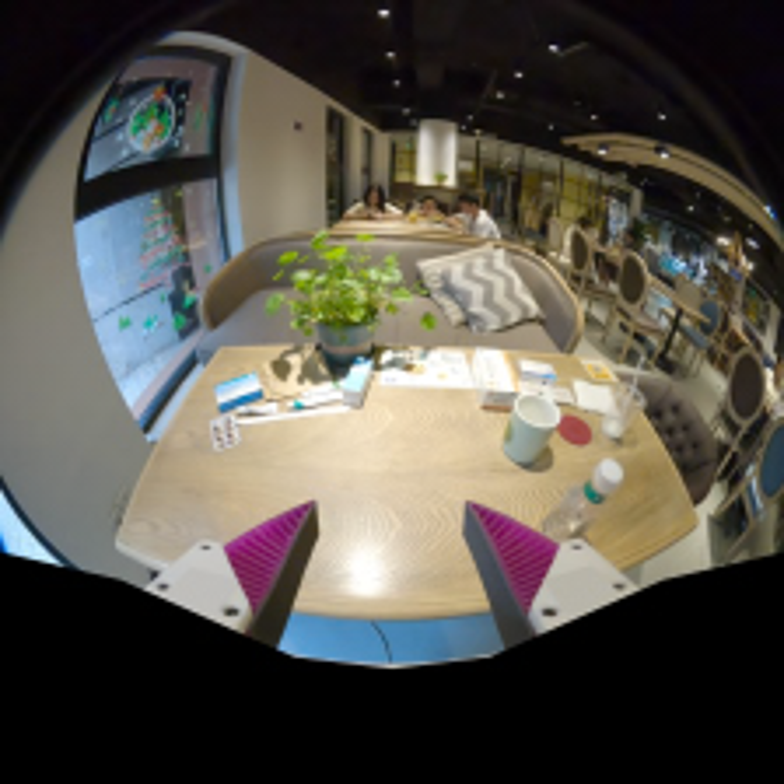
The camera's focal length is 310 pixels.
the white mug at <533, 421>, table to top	9.7 cm
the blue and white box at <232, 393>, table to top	2.8 cm
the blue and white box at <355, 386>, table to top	4.2 cm
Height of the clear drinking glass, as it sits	10.8 cm
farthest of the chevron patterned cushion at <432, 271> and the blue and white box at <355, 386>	The chevron patterned cushion
